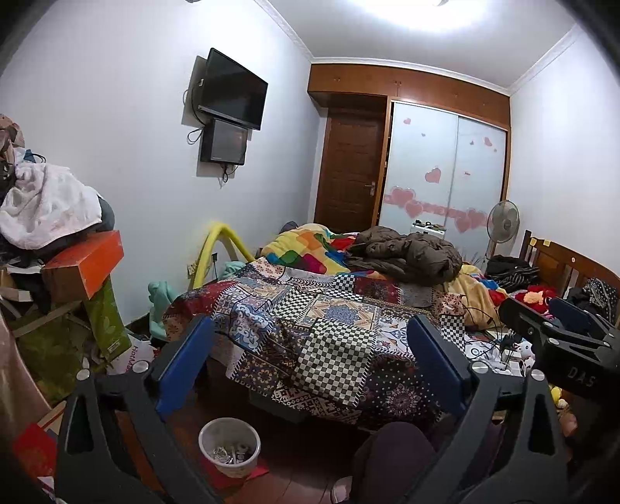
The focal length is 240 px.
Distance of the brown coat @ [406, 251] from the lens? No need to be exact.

995 mm

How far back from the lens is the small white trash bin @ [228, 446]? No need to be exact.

586 mm

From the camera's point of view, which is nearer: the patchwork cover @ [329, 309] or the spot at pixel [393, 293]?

the patchwork cover @ [329, 309]

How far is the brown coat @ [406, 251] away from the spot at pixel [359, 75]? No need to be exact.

2433 mm

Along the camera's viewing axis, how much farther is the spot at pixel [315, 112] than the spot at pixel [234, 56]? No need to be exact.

1658 mm

